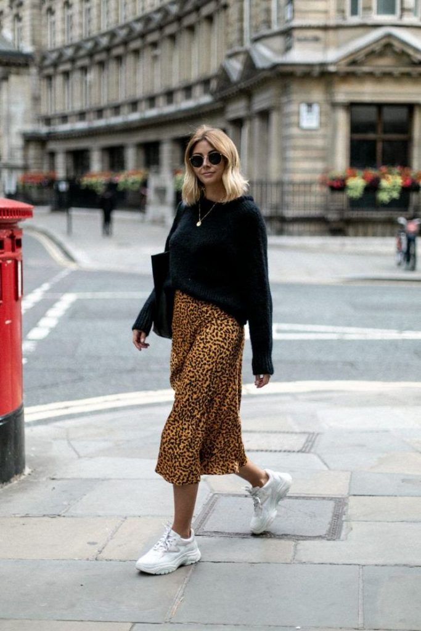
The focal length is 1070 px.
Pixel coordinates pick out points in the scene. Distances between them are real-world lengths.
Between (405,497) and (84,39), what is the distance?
5505 centimetres

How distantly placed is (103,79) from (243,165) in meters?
22.3

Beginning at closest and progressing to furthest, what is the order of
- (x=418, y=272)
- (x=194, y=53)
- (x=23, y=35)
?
1. (x=418, y=272)
2. (x=194, y=53)
3. (x=23, y=35)

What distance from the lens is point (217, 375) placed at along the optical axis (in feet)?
15.0

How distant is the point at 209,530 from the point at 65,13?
59.5 metres

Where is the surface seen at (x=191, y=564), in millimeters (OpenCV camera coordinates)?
(-82, 1071, 4582)

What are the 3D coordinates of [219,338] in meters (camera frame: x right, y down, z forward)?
(0.04, 0.10, 4.57)

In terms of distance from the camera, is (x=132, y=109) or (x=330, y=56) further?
(x=132, y=109)

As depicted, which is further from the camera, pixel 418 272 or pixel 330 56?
pixel 330 56

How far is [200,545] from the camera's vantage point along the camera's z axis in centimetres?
484

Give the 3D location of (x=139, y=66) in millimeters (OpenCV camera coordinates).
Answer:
(-3403, -11940, 51219)

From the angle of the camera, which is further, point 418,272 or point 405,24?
point 405,24

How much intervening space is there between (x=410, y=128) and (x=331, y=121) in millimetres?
2433

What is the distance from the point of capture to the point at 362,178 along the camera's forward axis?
95.5 feet

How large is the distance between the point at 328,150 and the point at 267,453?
80.8 ft

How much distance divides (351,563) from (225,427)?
2.58 feet

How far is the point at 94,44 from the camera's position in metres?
55.9

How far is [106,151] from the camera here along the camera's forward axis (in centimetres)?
5562

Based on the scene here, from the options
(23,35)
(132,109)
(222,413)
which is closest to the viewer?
(222,413)

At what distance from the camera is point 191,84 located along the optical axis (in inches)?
1740

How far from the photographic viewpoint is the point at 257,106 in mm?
33781

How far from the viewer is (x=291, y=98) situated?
30.2 meters

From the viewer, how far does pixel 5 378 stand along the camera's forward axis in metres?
5.82
